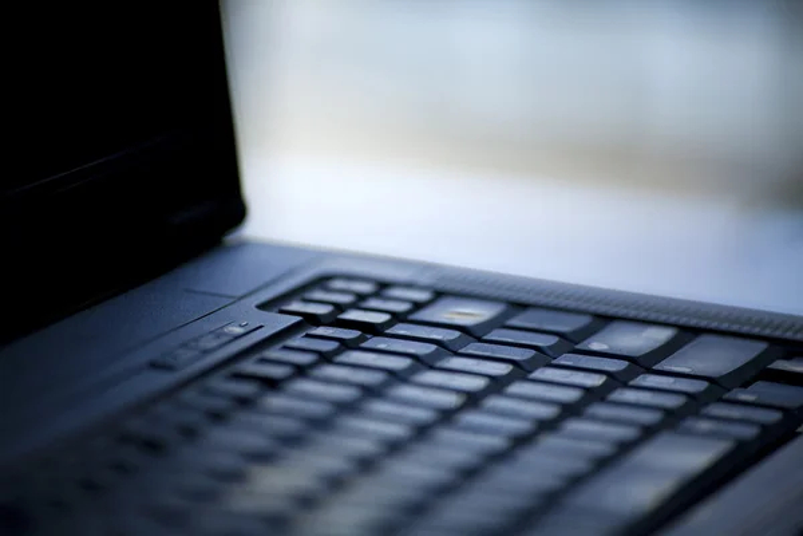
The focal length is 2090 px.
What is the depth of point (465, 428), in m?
0.45
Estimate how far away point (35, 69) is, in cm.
51.0
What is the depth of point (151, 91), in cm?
55.0
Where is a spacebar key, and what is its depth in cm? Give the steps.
Pixel: (651, 476)
Edge pixels: (570, 509), (732, 441)
Size in the image = sqrt((732 - 570)**2 + (509 - 441)**2) = 176 px
Physical size ~ 3.6 cm
Distance = focal length * physical size / size in the image = 2090 * 3.6 / 176 = 42.8 cm
